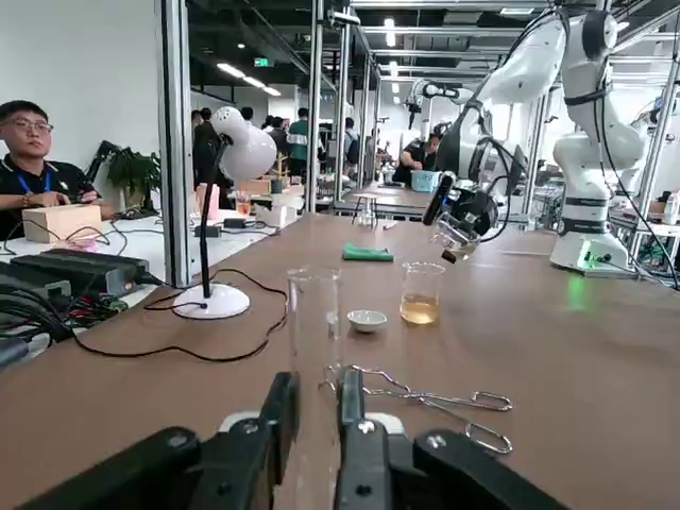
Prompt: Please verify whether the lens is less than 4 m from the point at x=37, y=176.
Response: Yes

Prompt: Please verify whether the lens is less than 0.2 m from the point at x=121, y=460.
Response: Yes

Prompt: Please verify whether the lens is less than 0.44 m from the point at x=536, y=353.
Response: No

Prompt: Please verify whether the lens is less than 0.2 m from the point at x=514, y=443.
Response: No

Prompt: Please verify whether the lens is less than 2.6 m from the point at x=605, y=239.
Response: Yes

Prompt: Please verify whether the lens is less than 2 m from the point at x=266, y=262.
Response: Yes

